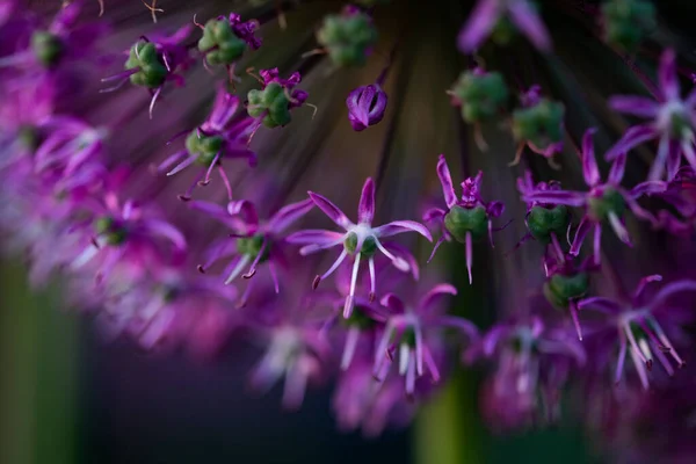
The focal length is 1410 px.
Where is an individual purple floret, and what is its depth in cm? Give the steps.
Position in the image: (355, 239)
Edge pixels: (289, 241), (429, 233)
Size in pixels = sqrt((429 - 289)^2 + (241 - 233)^2) = 140 px
True size: about 1.7 cm
Depth = focal length * true size / size in pixels = 1410 * 1.7 / 140 = 17.1 cm
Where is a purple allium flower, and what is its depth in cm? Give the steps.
Position in the image: (600, 198)
Edge pixels: (523, 200), (664, 190)
Size in pixels = sqrt((664 - 523)^2 + (200 - 190)^2) = 141 px
True size: about 1.6 cm
Depth = focal length * true size / size in pixels = 1410 * 1.6 / 141 = 16.0 cm
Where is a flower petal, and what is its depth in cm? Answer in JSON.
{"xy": [446, 182], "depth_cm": 16.0}
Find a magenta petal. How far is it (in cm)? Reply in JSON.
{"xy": [403, 229], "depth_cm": 16.5}
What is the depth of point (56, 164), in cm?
19.1
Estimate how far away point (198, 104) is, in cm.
19.1
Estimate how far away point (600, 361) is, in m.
0.190
